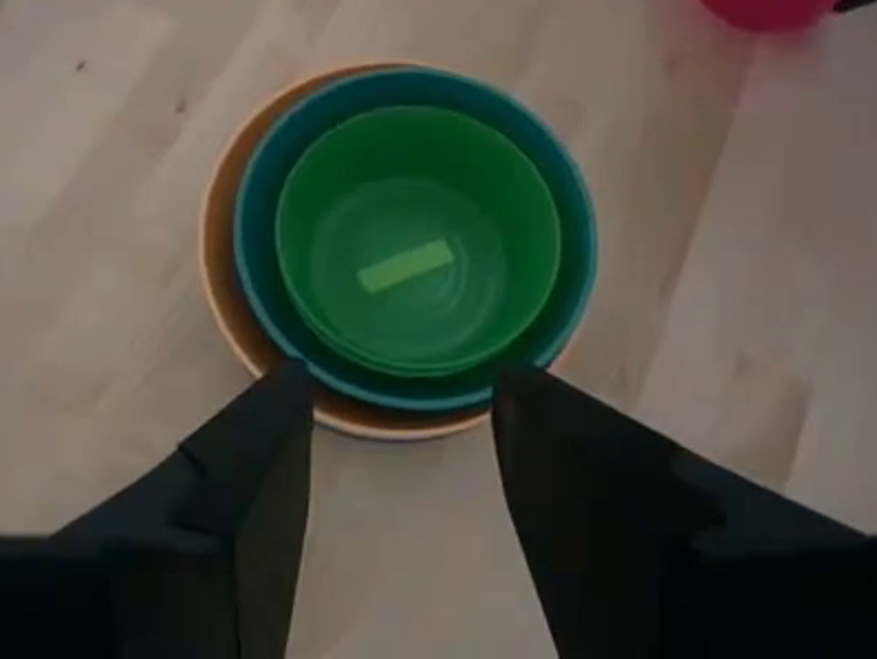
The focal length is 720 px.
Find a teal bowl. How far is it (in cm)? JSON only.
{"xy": [415, 84], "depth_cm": 32.0}
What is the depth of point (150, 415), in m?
0.378
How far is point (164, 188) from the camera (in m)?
0.424
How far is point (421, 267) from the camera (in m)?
0.339
